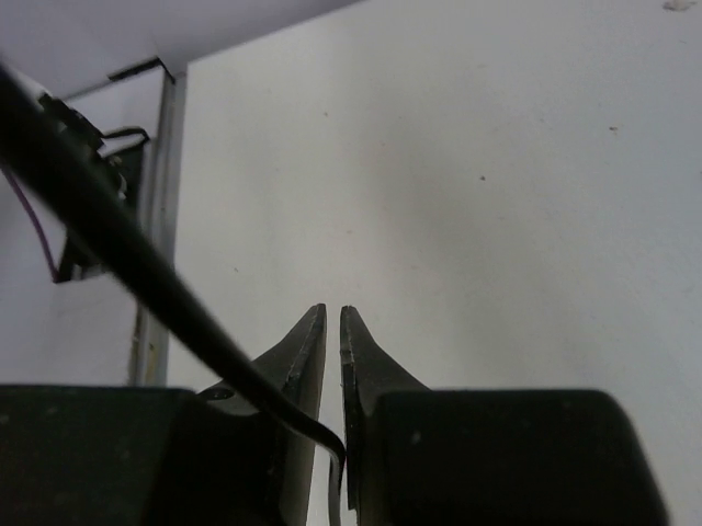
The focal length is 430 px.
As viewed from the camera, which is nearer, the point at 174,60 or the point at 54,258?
the point at 54,258

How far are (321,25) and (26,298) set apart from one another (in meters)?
0.573

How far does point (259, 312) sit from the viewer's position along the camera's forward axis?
42.3cm

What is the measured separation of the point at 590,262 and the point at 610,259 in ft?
0.053

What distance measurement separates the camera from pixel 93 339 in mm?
458

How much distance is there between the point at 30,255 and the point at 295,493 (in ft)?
2.094

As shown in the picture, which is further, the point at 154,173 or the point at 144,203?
the point at 154,173

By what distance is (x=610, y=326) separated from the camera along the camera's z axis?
1.103ft

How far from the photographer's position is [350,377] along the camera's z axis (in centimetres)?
8.8

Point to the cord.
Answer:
(104,225)

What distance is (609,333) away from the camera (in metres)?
0.333

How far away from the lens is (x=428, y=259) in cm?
40.9

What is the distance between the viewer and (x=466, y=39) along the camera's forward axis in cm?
57.1

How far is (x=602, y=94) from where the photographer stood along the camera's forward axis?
463mm

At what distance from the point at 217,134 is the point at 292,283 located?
0.948 ft

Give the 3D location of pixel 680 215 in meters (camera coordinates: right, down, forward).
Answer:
(0.286, -0.047, 0.369)

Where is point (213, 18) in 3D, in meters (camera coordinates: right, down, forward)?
(-0.229, -0.418, 0.706)
